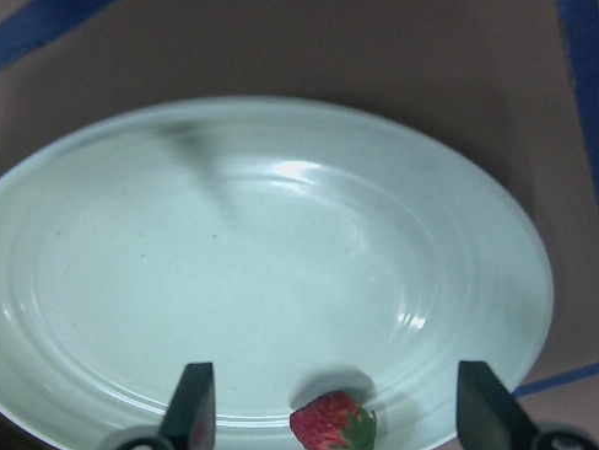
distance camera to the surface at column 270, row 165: 15.9 cm
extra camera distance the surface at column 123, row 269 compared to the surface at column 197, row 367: 4.8 cm
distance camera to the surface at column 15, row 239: 16.6 cm
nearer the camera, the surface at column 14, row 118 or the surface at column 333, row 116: the surface at column 333, row 116
